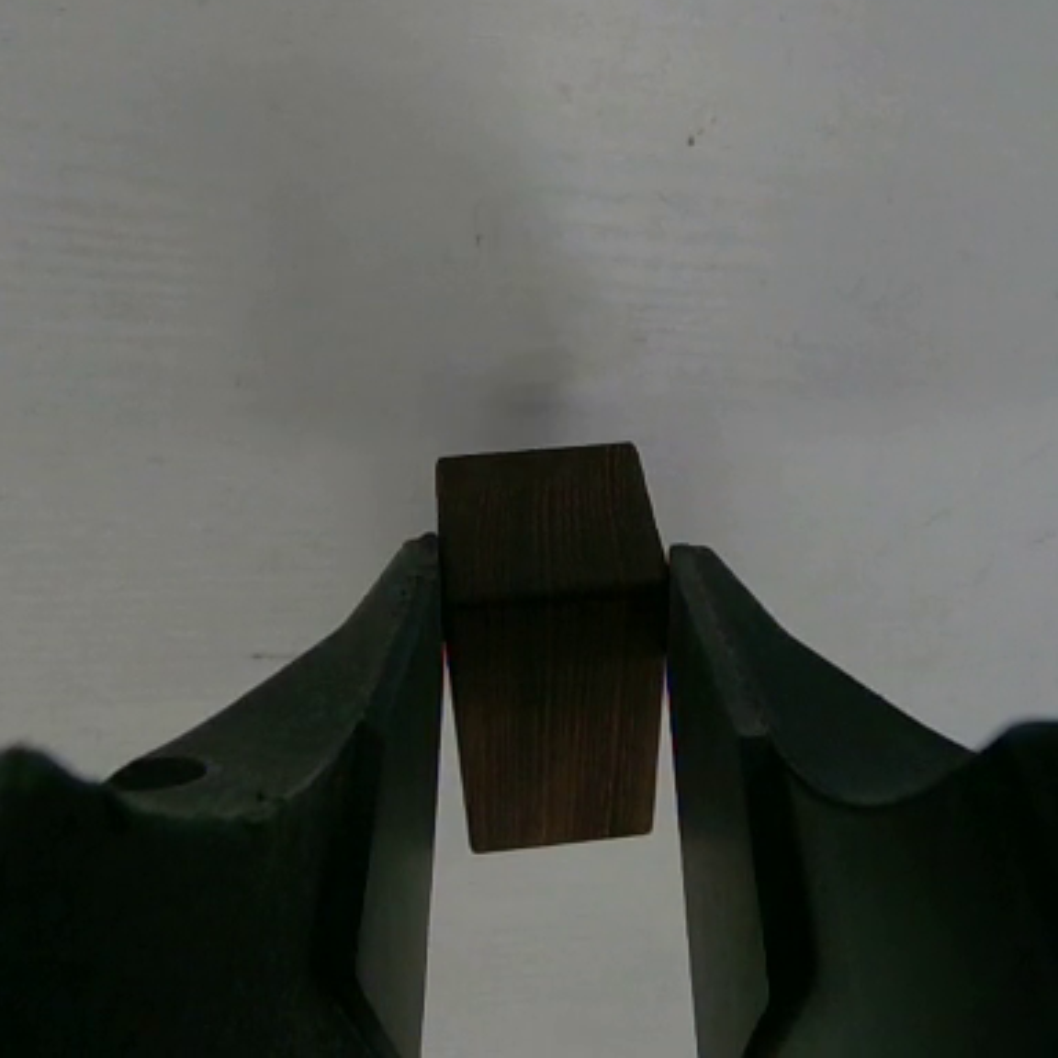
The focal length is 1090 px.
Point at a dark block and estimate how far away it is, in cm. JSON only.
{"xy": [552, 687], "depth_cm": 14.7}
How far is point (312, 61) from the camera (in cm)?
14.4
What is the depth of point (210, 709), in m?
0.193
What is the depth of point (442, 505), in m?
0.151
